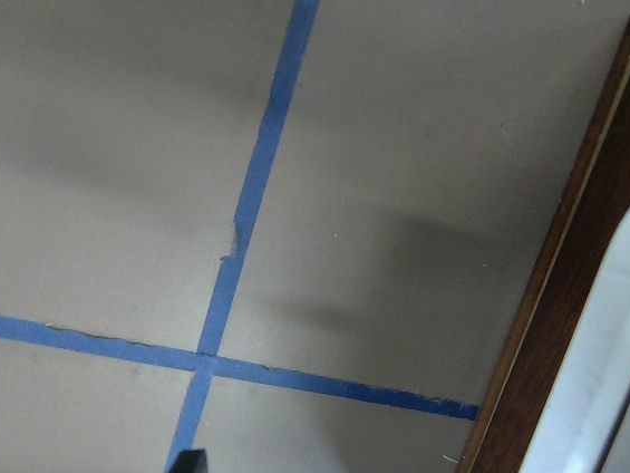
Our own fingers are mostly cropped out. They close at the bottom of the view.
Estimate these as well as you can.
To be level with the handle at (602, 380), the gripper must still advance 0.033 m.
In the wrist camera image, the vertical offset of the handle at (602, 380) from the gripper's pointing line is 0.014 m up.
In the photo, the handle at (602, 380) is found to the right of the gripper.
